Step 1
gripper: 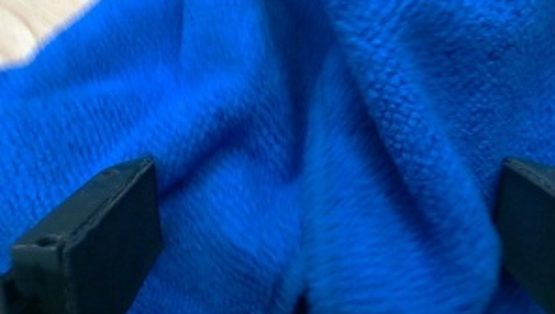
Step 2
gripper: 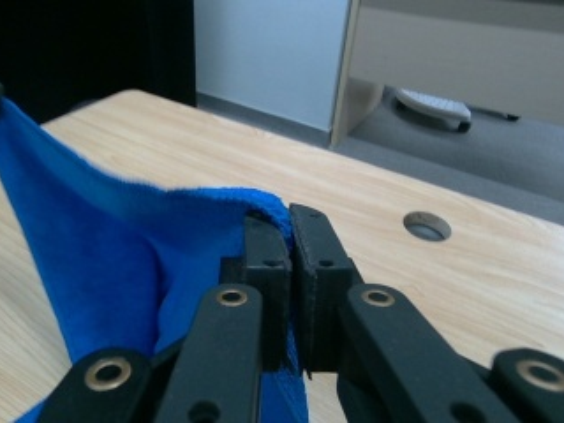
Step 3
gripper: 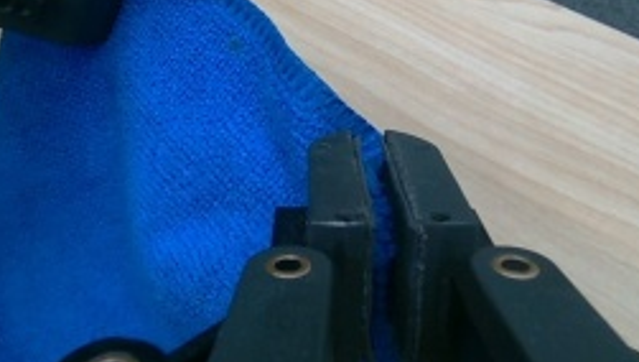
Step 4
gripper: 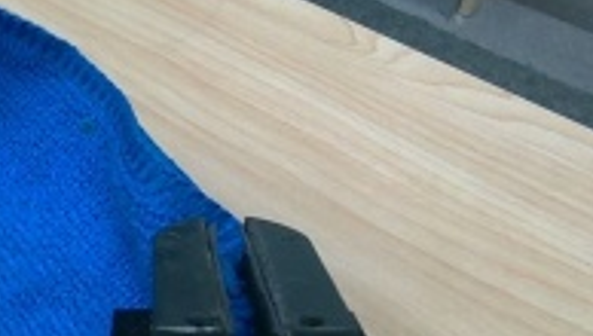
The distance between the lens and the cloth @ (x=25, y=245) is one hundred ten millimetres.
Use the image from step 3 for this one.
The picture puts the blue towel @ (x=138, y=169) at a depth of one hundred thirty-three millimetres.
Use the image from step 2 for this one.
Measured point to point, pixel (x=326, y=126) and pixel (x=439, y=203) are one thousand two hundred sixty-eight millimetres apart.
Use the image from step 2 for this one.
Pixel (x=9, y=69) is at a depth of one thousand one hundred thirty-two millimetres.
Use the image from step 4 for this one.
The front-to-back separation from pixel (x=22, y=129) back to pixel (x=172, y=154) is one hundred seventy-eight millimetres.
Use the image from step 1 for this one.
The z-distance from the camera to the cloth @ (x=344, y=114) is ninety-six millimetres.
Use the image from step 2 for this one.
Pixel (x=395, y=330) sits sixty-four millimetres from the camera.
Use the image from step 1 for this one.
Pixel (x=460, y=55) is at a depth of eighty-four millimetres.
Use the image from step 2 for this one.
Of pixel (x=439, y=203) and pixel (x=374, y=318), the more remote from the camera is pixel (x=439, y=203).
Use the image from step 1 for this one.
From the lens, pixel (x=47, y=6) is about one hundred sixty-nine millimetres away.
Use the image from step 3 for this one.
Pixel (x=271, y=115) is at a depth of one hundred nine millimetres.
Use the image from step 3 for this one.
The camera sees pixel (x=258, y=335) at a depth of fifty-seven millimetres.
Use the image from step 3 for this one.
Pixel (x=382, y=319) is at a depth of eighty-six millimetres.
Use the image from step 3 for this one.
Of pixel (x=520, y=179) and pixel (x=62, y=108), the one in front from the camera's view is pixel (x=62, y=108).
